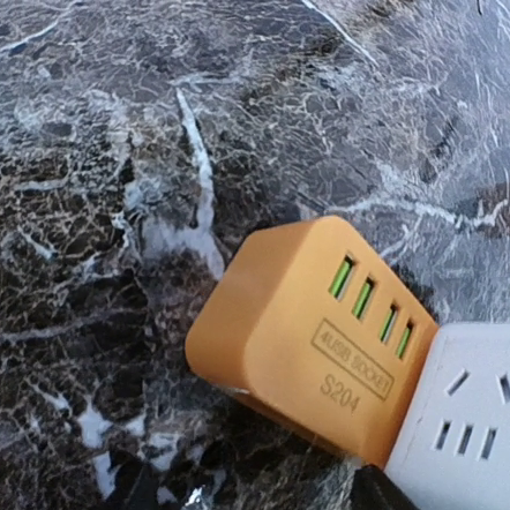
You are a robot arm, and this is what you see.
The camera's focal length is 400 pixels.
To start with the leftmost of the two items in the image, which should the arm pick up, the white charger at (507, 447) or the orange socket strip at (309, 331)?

the orange socket strip

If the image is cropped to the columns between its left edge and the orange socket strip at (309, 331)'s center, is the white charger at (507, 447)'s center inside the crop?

no

